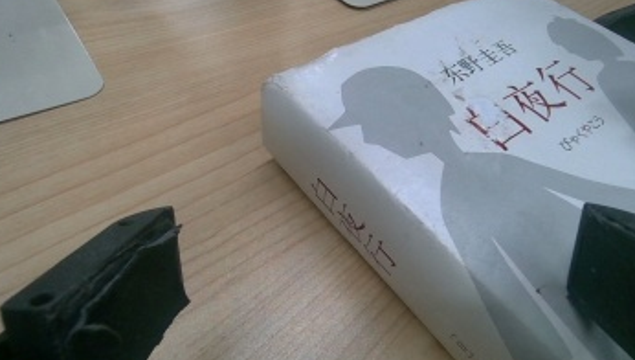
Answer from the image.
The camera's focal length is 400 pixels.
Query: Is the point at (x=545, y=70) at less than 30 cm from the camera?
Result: yep
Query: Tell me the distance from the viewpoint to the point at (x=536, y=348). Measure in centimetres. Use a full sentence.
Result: Along the camera's viewing axis, the point at (x=536, y=348) is 8.1 cm out.
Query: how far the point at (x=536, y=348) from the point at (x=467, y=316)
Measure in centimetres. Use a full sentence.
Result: The straight-line distance between the point at (x=536, y=348) and the point at (x=467, y=316) is 2.2 cm.
